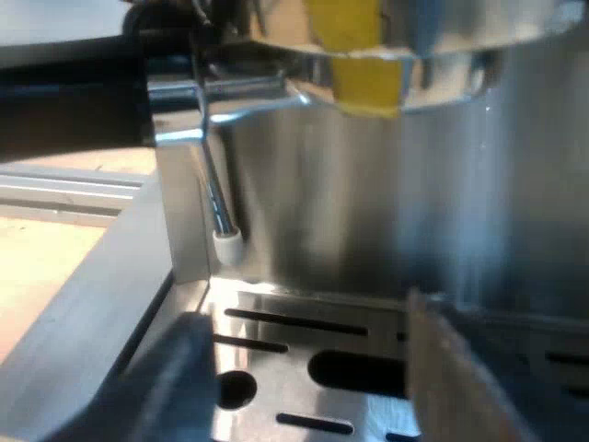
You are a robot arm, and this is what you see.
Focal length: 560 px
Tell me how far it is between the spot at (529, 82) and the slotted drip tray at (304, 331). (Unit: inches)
5.3 in.
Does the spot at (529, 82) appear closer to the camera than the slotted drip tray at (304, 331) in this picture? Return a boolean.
True
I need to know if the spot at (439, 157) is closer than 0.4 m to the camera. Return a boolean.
True
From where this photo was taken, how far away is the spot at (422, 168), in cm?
22.3 cm.
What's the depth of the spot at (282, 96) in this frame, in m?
0.139 m.
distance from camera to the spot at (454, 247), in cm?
24.0 cm.
